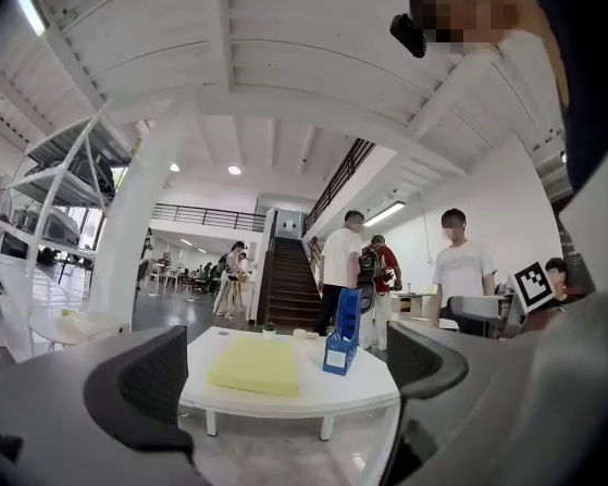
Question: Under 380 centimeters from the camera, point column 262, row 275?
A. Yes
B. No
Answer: A.

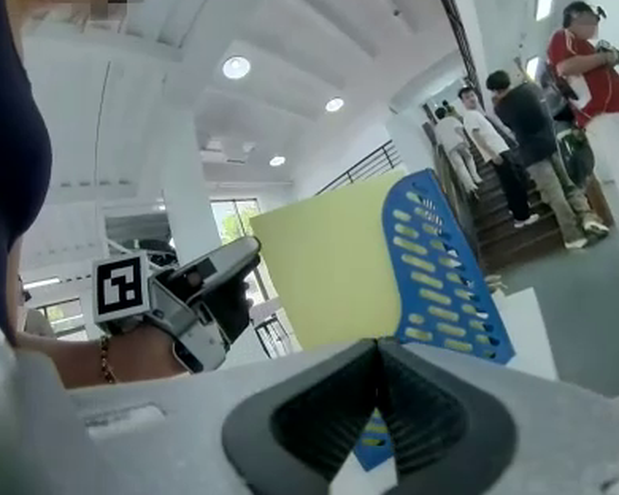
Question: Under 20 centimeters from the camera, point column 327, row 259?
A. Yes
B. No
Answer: B.

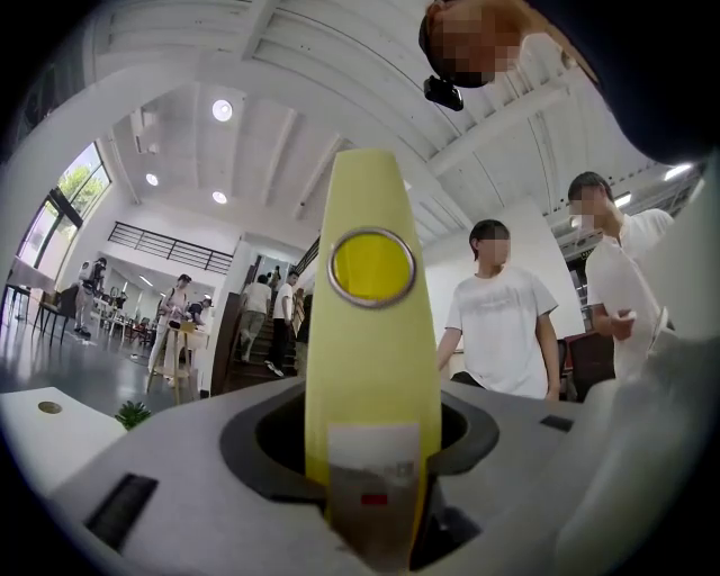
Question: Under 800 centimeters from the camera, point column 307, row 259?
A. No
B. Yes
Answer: B.

